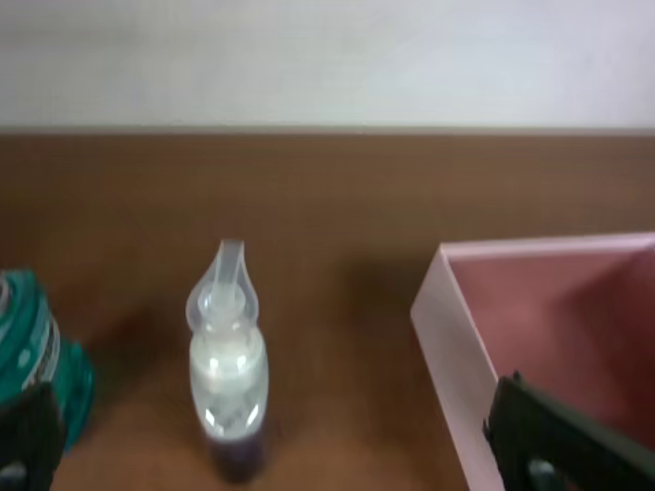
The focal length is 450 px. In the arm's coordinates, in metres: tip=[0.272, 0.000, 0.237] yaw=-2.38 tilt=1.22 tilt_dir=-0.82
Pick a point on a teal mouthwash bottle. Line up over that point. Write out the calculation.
Teal mouthwash bottle: at (12, 353)
Going straight down, the gripper lands: below the image
Error right in the image ≈ -0.145 m
Error up in the image ≈ 0.084 m
Image right, in the arm's axes = (cos(yaw), sin(yaw)) = (cos(-2.38), sin(-2.38)) = (-0.724, -0.690)
Image up, in the arm's axes = (-sin(yaw), cos(yaw)) = (0.690, -0.724)
Move = error right · image right + error up · image up = -0.145 · (-0.724, -0.690) + 0.084 · (0.690, -0.724) = (0.163, 0.039) m
New position = tip + move = (0.272, 0.000) + (0.163, 0.039) = (0.435, 0.039) m
Length of the move = √(0.163² + 0.039²) = 0.168 m
Lined up to begin with (within 0.02 m)? 0.168 ≥ 0.02, so no
